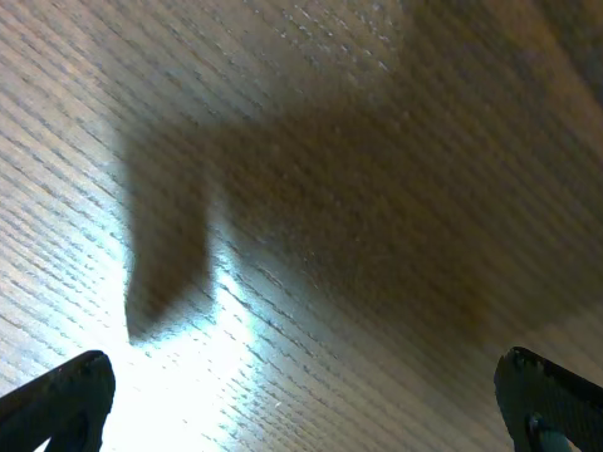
Measured point to point, the surface at column 224, row 67 and the surface at column 351, row 425 are 9.8 centimeters apart.
From the camera's viewpoint, the farther of the surface at column 351, row 425 and the surface at column 488, row 212 is the surface at column 351, row 425.
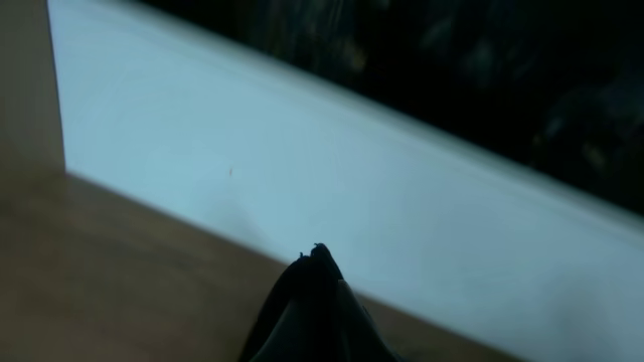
Measured point to point, the surface at column 101, row 331 and the surface at column 23, row 28 are 48.8 centimeters apart.
From the camera's viewpoint, the farther of the surface at column 200, row 237 and the surface at column 264, row 159 is the surface at column 200, row 237.
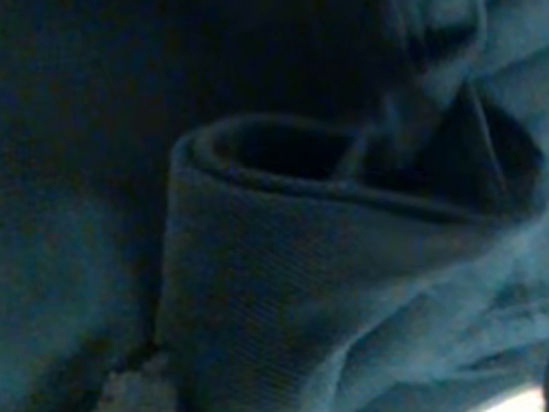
Measured point to point, the surface at column 463, row 151 and the surface at column 11, row 181 are 9.1 centimeters apart.
